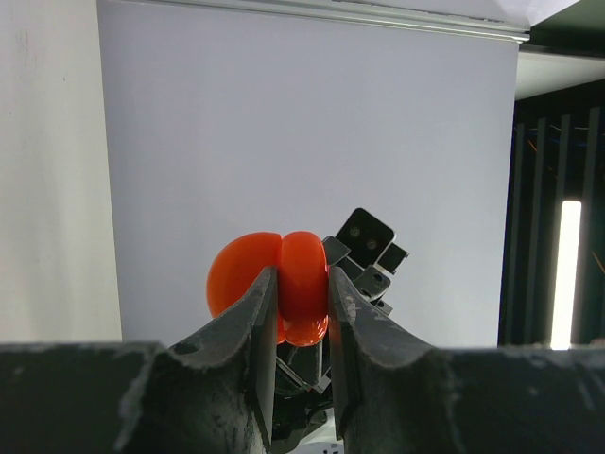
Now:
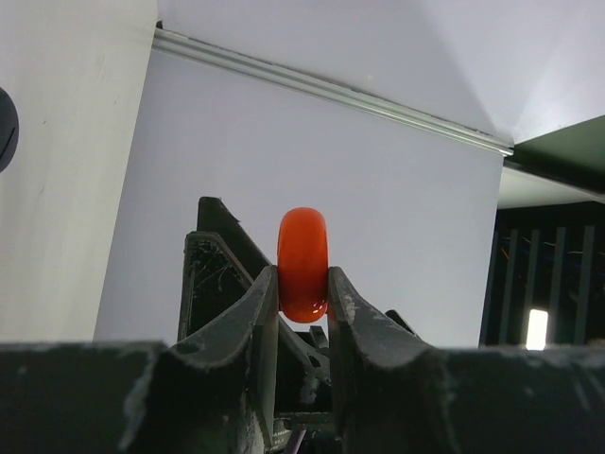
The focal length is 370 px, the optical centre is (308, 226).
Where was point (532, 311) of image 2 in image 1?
[565, 203]
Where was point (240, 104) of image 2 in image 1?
[211, 44]
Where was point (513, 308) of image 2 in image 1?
[544, 201]
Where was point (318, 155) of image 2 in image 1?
[306, 85]
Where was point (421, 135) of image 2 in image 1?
[419, 38]
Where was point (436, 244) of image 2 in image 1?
[449, 158]
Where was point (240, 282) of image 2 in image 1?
moved
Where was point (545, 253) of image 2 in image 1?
[577, 139]
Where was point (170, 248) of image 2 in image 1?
[174, 212]
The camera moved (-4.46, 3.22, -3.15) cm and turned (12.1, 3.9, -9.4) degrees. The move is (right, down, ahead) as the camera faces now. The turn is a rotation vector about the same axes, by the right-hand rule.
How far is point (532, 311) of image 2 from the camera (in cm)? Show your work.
Match in image 1: (565, 203)
Lens distortion: small
Corrected for the turn = (565, 203) rotated by (-12.1, -3.9, 9.4) degrees = (528, 320)
Shift in y = 320 − 311 = 9 px, too small to triangulate
Depth ≈ 201.9 cm
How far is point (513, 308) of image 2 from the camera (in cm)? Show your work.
Match in image 1: (544, 201)
Lens distortion: small
Corrected for the turn = (544, 201) rotated by (-12.1, -3.9, 9.4) degrees = (509, 315)
Shift in y = 315 − 308 = 7 px, too small to triangulate
Depth ≈ 216.3 cm
